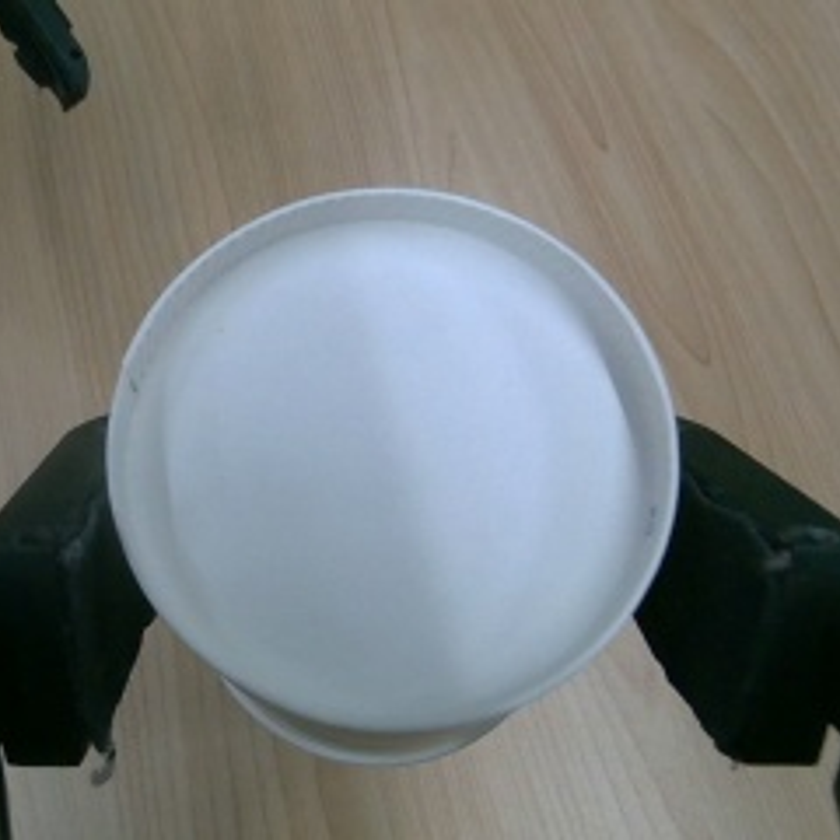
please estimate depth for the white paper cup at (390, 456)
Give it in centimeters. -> About 7.8 cm from the camera.
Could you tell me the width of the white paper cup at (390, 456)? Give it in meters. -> I'd put it at 0.056 m.
